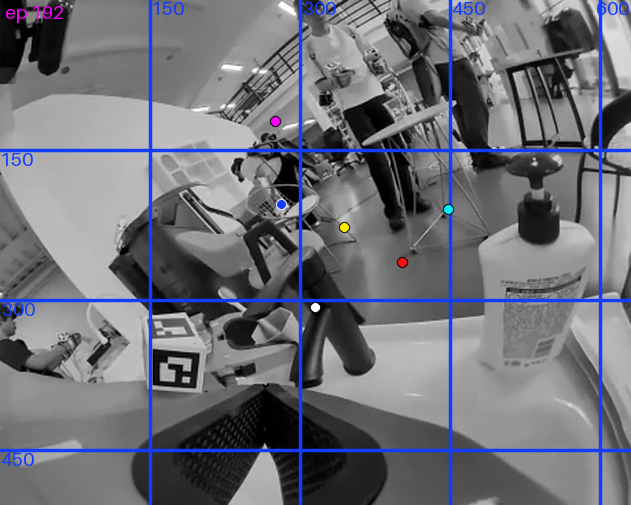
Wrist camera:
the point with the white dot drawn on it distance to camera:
0.21 m
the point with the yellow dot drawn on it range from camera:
2.04 m
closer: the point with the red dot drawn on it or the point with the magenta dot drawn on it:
the point with the red dot drawn on it
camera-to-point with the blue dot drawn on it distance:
1.87 m
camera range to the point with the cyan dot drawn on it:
1.42 m
